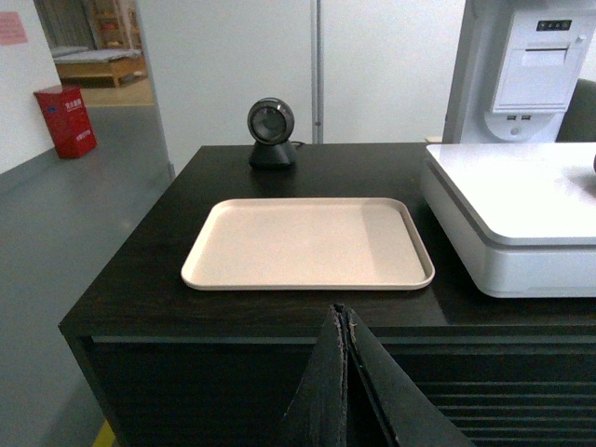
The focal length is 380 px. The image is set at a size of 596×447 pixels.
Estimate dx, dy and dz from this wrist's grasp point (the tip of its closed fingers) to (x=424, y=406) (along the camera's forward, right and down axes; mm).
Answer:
(-34, 12, 9)

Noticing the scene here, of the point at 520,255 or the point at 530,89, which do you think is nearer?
the point at 520,255

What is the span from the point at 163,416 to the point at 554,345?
0.450 metres

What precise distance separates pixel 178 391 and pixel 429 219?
414mm

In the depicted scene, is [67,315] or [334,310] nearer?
[334,310]

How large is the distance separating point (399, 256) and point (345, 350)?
1.365ft

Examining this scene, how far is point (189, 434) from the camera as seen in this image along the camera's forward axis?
0.467 metres

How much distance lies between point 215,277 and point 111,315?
0.392ft

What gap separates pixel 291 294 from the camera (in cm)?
43.2

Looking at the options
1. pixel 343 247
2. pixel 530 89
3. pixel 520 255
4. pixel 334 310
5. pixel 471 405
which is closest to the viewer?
pixel 334 310

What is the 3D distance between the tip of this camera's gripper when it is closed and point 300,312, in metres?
0.314

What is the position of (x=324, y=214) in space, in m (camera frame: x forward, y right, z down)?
(0.583, 0.028, -0.026)

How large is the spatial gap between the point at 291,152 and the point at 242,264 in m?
0.354

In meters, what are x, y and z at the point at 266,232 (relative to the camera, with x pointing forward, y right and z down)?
(0.547, -0.058, 0.001)

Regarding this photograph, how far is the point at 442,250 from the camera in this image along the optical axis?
494mm

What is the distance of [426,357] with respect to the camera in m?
0.392

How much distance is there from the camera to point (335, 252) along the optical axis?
0.495m

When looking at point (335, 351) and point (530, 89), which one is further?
point (530, 89)

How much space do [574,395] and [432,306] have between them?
0.193m

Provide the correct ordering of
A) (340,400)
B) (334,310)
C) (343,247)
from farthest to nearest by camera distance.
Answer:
(343,247), (334,310), (340,400)

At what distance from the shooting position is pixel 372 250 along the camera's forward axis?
0.497 metres

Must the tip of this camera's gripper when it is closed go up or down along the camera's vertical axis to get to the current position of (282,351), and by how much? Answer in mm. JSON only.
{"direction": "down", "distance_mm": 105}

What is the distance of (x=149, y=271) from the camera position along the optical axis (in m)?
0.474

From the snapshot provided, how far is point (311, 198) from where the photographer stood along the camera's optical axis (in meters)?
0.612

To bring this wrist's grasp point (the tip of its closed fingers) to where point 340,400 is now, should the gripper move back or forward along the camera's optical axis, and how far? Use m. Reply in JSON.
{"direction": "back", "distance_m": 0.031}

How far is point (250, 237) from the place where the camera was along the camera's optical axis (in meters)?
0.535

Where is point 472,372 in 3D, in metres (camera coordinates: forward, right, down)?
(0.399, 0.178, 0.151)
